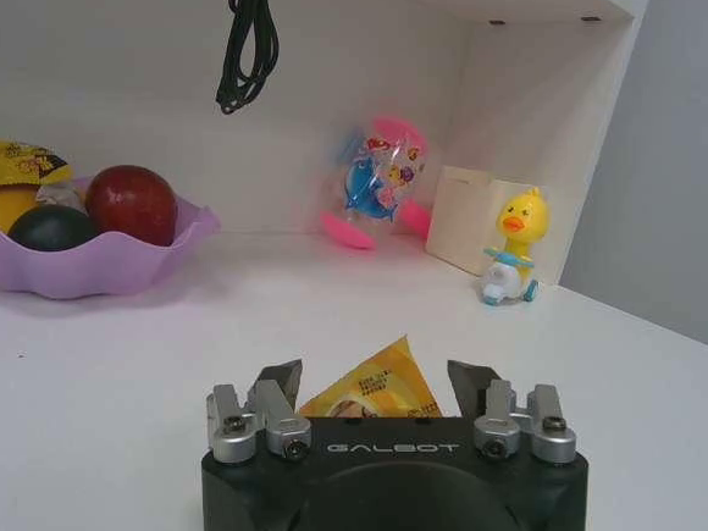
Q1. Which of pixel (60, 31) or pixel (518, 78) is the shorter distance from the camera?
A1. pixel (60, 31)

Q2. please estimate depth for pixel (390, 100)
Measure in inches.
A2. approximately 27.7 in

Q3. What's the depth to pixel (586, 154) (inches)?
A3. approximately 24.8 in

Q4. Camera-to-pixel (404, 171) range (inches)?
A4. approximately 25.8 in

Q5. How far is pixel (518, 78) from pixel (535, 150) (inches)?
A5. approximately 4.5 in

